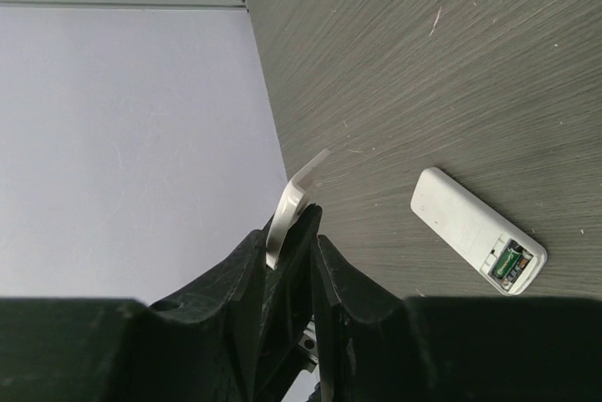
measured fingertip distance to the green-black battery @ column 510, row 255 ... 23 centimetres
